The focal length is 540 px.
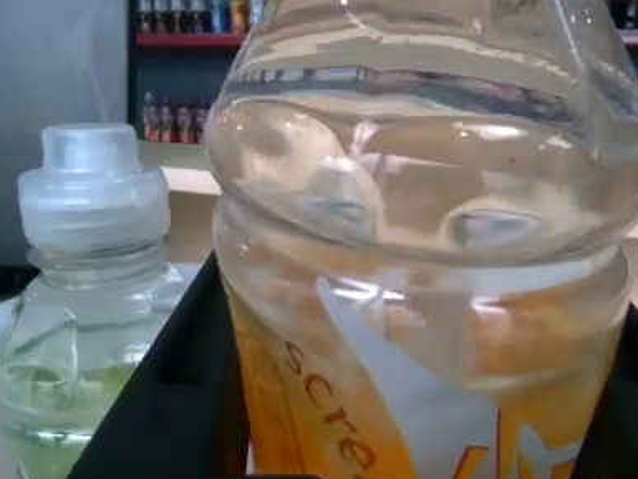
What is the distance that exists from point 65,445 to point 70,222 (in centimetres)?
5.7

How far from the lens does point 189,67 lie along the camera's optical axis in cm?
185.0

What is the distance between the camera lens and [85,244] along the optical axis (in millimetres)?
140

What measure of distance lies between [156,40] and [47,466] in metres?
1.778

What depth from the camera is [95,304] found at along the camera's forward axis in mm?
145

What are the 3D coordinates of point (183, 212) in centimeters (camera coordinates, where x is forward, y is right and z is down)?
(51.1, -12.4, -2.4)

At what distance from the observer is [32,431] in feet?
0.468

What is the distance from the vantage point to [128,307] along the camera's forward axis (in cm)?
14.8

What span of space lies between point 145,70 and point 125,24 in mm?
1625

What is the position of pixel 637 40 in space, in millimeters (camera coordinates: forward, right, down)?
(1394, 852, -533)

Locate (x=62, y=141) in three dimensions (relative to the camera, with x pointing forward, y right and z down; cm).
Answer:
(13.9, -6.3, -2.4)

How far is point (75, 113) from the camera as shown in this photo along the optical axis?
40.3 cm

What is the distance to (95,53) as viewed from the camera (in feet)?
1.310

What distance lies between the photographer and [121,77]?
0.398 m

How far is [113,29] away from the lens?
1.301 feet
